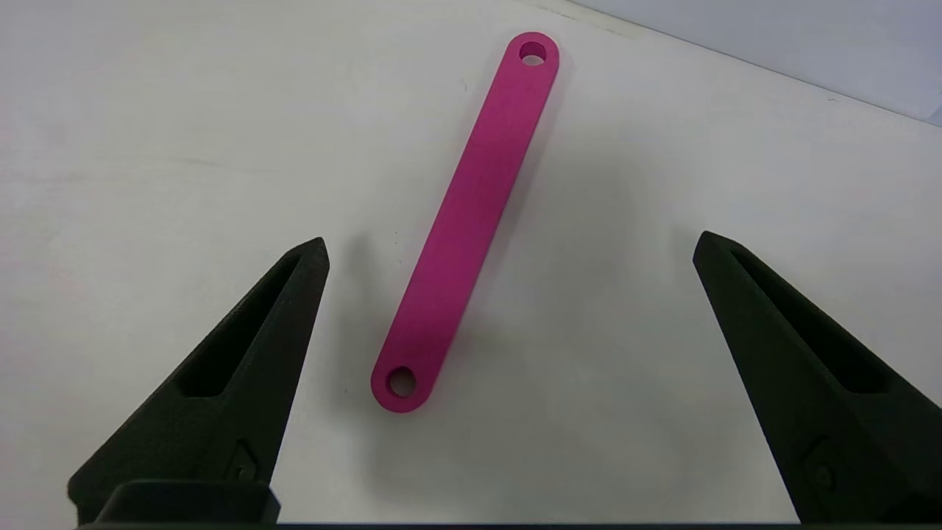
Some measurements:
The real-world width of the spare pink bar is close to 1.9 centimetres.
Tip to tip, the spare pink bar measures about 13.2 centimetres.
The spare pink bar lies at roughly 14.8 centimetres from the camera.
